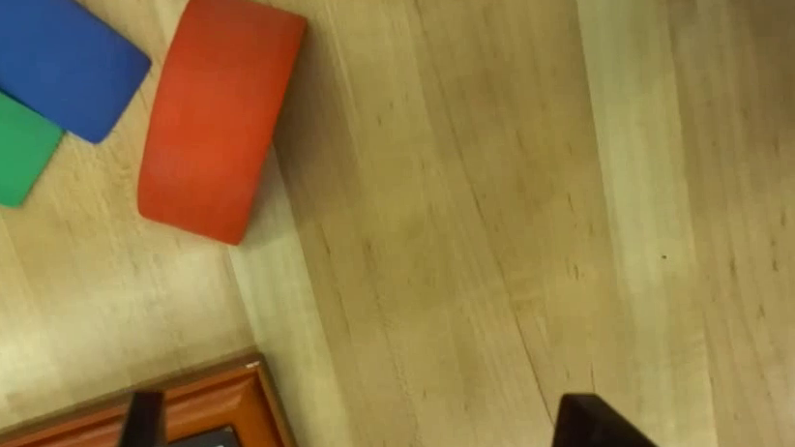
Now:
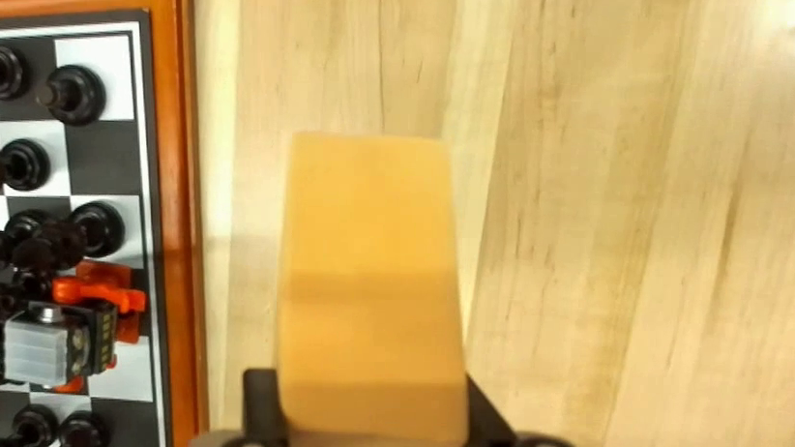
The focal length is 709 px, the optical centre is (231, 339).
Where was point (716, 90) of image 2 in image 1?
out of view
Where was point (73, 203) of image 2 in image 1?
out of view
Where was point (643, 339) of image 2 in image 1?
out of view
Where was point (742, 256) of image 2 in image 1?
out of view
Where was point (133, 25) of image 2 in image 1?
out of view
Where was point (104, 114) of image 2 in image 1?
out of view
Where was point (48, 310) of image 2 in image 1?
out of view
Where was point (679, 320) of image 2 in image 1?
out of view
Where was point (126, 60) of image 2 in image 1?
out of view
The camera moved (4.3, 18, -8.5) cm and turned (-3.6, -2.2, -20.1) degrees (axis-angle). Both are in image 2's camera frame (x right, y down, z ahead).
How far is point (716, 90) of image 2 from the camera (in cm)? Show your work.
Same point in image 1: out of view, so can't triangulate
Depth by eye ≈ 32.3 cm
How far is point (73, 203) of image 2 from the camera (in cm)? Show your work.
Same point in image 1: out of view, so can't triangulate
Depth by eye ≈ 39.2 cm
